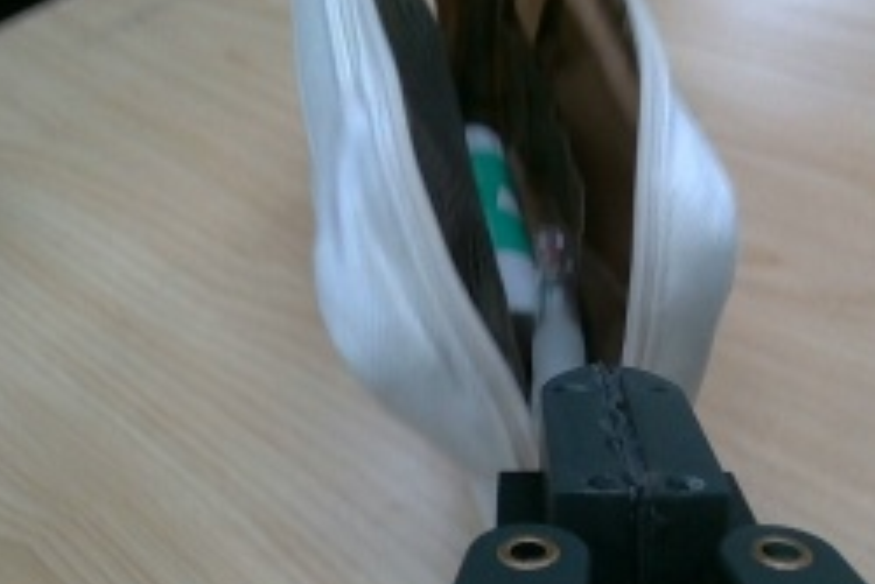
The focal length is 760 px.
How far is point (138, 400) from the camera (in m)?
0.248
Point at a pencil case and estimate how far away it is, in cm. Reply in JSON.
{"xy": [393, 43], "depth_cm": 14.7}
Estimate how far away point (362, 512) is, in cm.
21.3
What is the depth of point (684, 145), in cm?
13.1
